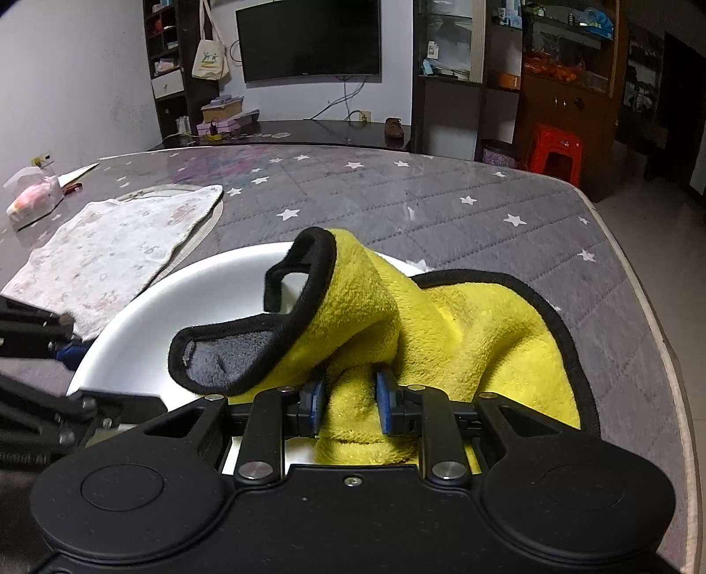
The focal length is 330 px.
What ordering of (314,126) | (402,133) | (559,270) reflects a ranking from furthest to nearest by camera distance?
(314,126) → (402,133) → (559,270)

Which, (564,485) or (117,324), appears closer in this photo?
(564,485)

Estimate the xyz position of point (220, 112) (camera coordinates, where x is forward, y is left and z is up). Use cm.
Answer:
(202.7, 97.3, 132.4)

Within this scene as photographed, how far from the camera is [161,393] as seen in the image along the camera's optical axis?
0.543 ft

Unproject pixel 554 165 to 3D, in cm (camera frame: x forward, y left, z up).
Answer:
(157.8, -119.5, 75.4)

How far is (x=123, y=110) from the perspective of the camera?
1.719m

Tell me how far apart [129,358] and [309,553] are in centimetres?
18.0

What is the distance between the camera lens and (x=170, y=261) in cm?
28.0

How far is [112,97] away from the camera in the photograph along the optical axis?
157.7 centimetres

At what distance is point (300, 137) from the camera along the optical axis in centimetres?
182.4

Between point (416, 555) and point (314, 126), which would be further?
point (314, 126)

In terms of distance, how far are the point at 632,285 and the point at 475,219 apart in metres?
0.183

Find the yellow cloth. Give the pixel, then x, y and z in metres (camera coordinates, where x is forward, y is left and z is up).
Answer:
(441,331), at (0.130, -0.036, -0.016)

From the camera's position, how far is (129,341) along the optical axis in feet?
0.537

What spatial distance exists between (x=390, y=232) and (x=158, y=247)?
239 mm

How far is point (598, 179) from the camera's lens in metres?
1.717

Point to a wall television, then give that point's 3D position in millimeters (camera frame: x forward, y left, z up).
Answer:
[308,39], at (1741, 299, 1716)

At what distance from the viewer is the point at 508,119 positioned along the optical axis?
1.731 meters

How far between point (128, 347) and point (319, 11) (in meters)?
2.360
